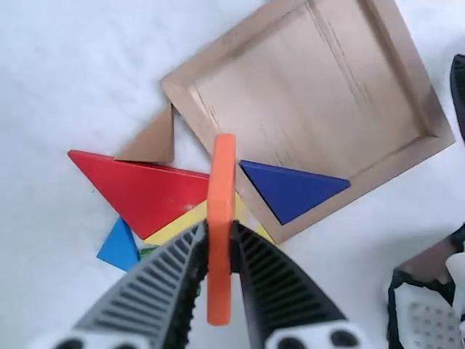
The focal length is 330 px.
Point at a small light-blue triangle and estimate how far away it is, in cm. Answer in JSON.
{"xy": [118, 246], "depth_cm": 21.4}
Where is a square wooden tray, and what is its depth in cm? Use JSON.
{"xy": [312, 87], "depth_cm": 18.6}
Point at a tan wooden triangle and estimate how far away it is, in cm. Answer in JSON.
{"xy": [152, 138], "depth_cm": 19.2}
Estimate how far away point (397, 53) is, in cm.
17.7
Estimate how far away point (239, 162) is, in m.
0.20
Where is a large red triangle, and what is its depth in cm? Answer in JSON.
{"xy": [146, 185], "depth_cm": 19.9}
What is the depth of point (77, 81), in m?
0.19
